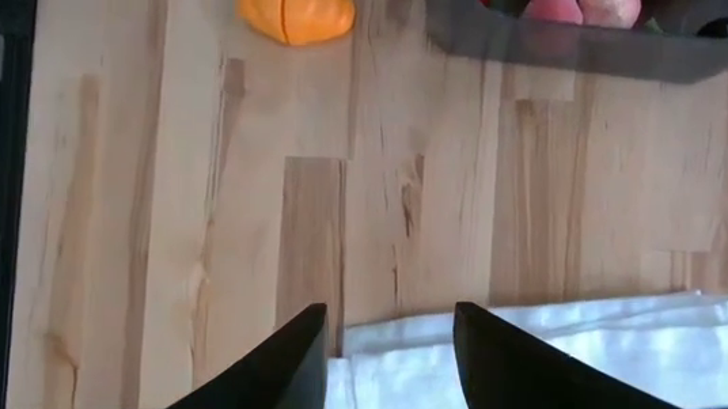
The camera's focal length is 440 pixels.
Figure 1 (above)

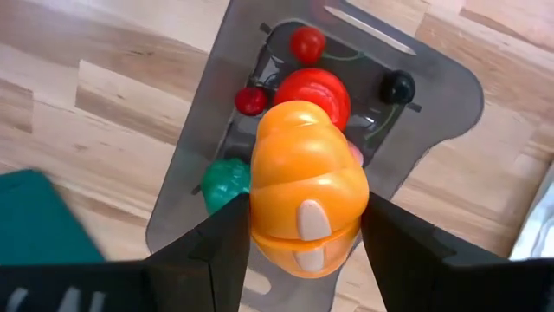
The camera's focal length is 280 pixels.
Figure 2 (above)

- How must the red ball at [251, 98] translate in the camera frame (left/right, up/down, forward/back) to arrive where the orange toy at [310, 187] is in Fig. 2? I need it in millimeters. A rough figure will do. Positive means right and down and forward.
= 32, 53, -124
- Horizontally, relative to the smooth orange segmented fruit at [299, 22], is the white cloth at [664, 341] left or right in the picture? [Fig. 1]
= right
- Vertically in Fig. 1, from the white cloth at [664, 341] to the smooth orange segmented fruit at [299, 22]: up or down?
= up
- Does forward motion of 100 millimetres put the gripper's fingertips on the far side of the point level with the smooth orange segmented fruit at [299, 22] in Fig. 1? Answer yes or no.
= No.
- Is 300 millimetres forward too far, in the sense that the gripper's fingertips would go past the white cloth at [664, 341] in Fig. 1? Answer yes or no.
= Yes.
